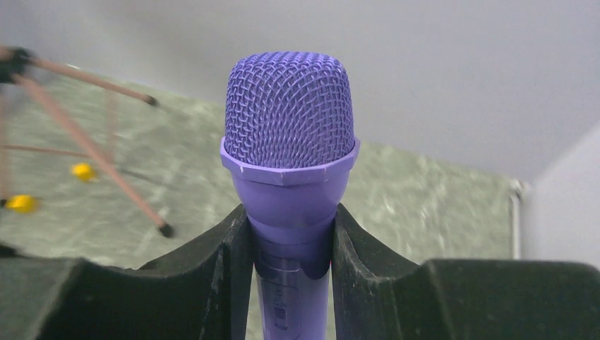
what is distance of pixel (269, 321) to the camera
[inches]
5.6 inches.
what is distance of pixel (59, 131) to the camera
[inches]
27.2 inches.
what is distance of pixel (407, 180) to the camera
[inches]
23.4 inches.
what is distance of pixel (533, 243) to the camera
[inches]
20.6 inches.
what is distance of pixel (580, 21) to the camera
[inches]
14.2 inches.
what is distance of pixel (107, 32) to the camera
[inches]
27.0 inches.
